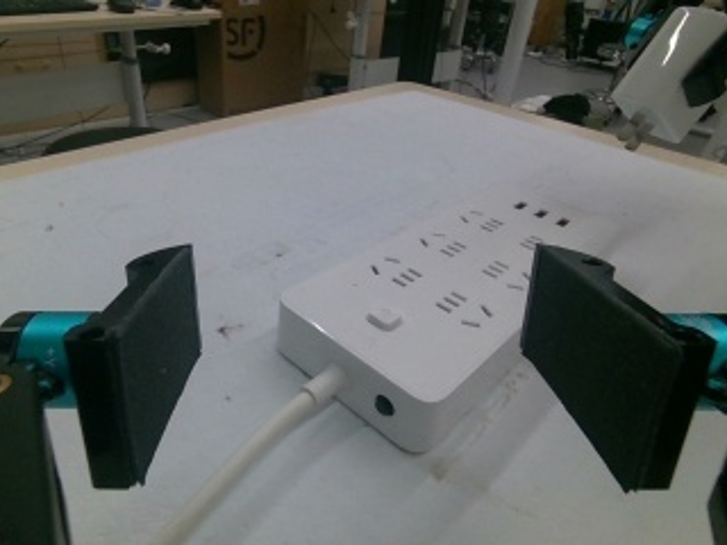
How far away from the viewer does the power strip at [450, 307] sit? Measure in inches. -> Maybe 8.9 in.
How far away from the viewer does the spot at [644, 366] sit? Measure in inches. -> Maybe 3.1 in.
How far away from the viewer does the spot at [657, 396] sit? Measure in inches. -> Maybe 3.0 in.
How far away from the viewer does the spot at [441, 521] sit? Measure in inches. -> Maybe 6.8 in.
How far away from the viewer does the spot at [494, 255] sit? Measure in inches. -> Maybe 10.6 in.
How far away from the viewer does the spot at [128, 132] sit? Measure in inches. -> Maybe 41.2 in.
